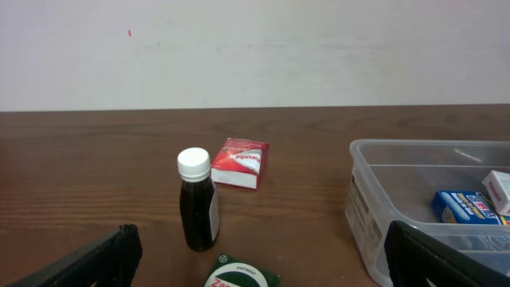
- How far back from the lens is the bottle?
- Roughly 24.9 centimetres.
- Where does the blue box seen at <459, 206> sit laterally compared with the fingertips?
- Best guess: 23.4 centimetres right.
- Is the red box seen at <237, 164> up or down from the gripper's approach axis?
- It's down.
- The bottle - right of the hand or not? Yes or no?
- no
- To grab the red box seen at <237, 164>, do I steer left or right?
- Should be left.
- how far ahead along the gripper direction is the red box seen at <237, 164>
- 24.6 centimetres along the approach axis.
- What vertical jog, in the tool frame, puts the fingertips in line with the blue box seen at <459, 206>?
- Move the gripper 12.3 centimetres down.
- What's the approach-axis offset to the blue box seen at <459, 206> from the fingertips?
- Approx. 16.4 centimetres.
